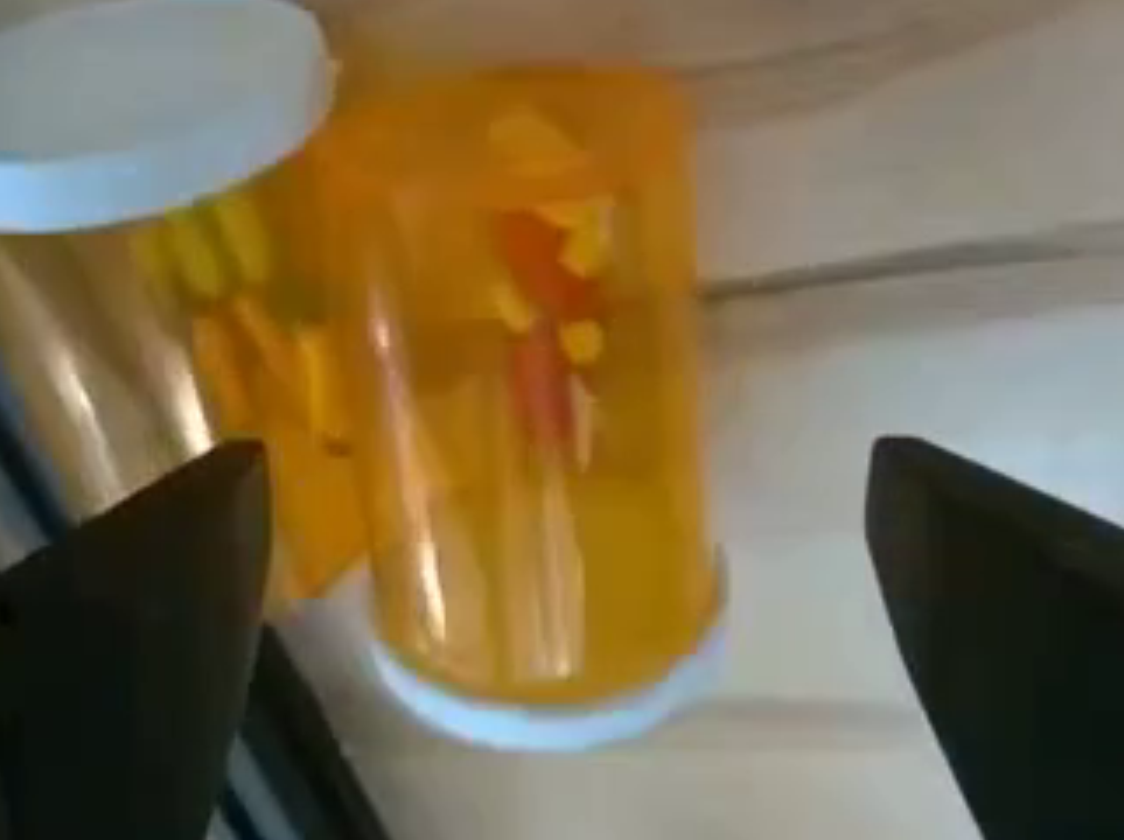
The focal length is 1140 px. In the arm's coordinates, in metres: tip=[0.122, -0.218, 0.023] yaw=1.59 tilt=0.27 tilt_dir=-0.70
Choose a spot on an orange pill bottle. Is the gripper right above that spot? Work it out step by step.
Orange pill bottle: pixel (526, 379)
Where the gripper would land: (609, 336)
Error right in the image ≈ -0.009 m
Error up in the image ≈ -0.005 m
Image right, in the arm's axes = (cos(yaw), sin(yaw)) = (cos(1.59), sin(1.59)) = (-0.019, 1.000)
Image up, in the arm's axes = (-sin(yaw), cos(yaw)) = (-1.000, -0.019)
Move = error right · image right + error up · image up = -0.009 · (-0.019, 1.000) + (-0.005) · (-1.000, -0.019) = (0.005, -0.009) m
Target = tip + move = (0.122, -0.218) + (0.005, -0.009) = (0.127, -0.227) m
Length of the move = √(0.005² + (-0.009)²) = 0.010 m
Lined up (within 0.02 m)? 0.010 < 0.02, so yes
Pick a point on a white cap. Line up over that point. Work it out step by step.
White cap: pixel (110, 110)
Where the gripper would land: (609, 336)
Error right in the image ≈ -0.056 m
Error up in the image ≈ 0.025 m
Image right, in the arm's axes = (cos(yaw), sin(yaw)) = (cos(1.59), sin(1.59)) = (-0.019, 1.000)
Image up, in the arm's axes = (-sin(yaw), cos(yaw)) = (-1.000, -0.019)
Move = error right · image right + error up · image up = -0.056 · (-0.019, 1.000) + 0.025 · (-1.000, -0.019) = (-0.024, -0.056) m
Target = tip + move = (0.122, -0.218) + (-0.024, -0.056) = (0.098, -0.274) m
Length of the move = √((-0.024)² + (-0.056)²) = 0.061 m
Lined up before moving (within 0.02 m)? 0.061 ≥ 0.02, so no
